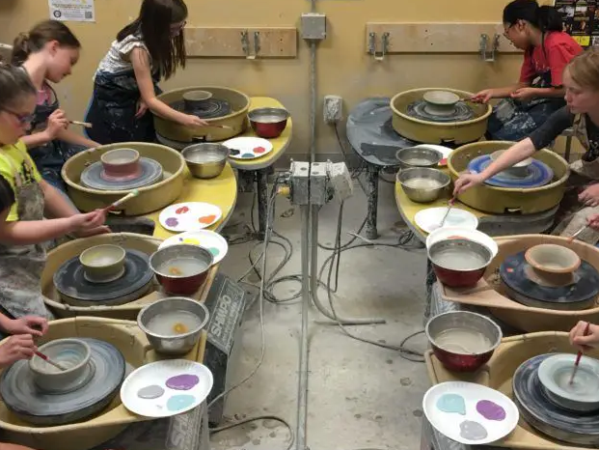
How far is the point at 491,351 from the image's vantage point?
2180mm

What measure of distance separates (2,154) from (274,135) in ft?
5.49

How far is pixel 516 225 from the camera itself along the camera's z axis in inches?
124

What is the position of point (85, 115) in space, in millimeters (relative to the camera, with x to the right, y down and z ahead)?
(-1231, -630, 4288)

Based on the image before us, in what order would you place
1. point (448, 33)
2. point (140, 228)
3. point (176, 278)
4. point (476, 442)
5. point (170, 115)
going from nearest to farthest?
point (476, 442) < point (176, 278) < point (140, 228) < point (170, 115) < point (448, 33)

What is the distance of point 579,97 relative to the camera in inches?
118

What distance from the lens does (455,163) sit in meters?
3.52

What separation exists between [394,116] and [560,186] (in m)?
1.15

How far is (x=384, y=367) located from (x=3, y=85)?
1902 millimetres

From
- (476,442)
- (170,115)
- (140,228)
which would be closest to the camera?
(476,442)

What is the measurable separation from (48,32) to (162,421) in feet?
6.38

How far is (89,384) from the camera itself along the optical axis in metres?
2.14

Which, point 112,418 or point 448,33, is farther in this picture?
point 448,33

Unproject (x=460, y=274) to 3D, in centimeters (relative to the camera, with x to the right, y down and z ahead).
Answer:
(54, 17, 249)

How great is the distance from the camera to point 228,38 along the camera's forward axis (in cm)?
452

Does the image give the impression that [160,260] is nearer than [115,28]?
Yes

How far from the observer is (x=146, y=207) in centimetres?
313

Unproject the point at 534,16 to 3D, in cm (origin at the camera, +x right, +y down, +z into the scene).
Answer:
(123, -108, 383)

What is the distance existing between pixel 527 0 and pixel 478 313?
6.92 ft

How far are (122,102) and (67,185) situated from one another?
77cm

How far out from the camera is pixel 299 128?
15.9 ft

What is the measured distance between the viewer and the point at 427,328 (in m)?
2.33
